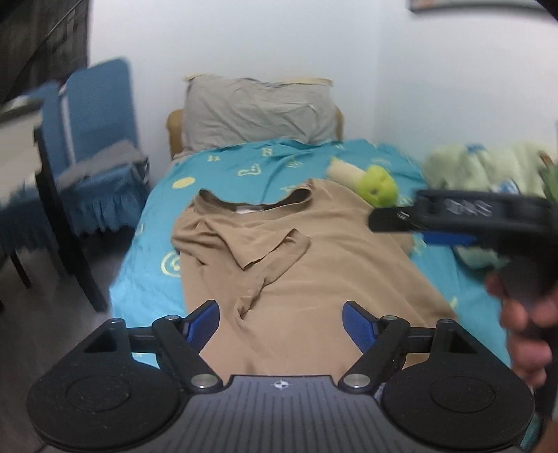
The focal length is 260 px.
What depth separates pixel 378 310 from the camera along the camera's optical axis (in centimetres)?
31.6

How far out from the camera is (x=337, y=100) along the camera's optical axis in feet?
3.961

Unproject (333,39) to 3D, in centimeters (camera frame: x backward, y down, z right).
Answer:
(-101.9, -103.8, 27.2)

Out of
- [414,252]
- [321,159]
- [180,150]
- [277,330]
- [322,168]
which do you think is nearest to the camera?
[277,330]

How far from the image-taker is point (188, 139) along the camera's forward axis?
0.985 metres

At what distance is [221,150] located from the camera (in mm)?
924

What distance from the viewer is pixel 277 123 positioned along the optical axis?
1.005 m

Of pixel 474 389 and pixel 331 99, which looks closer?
pixel 474 389

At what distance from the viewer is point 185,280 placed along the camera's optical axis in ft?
1.163

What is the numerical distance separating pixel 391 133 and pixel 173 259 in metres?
1.265

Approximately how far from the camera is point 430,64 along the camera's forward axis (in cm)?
80.0

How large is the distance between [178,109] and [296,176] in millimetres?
755

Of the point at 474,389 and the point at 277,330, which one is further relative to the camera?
the point at 277,330

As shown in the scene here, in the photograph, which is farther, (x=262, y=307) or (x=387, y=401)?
(x=262, y=307)

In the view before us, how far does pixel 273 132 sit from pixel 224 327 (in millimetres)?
905

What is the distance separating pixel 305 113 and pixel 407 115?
1.703 feet

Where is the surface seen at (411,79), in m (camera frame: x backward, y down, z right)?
(-0.952, -0.772, 0.624)

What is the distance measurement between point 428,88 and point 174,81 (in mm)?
1165

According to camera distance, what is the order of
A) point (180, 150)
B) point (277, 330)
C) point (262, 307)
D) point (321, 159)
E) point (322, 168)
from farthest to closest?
point (180, 150), point (321, 159), point (322, 168), point (262, 307), point (277, 330)

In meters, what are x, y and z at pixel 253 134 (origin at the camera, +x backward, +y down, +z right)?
(-0.993, -0.436, -0.107)

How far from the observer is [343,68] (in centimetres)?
112.2

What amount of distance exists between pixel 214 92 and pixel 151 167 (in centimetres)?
52.1

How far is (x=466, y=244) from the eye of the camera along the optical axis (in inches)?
5.08
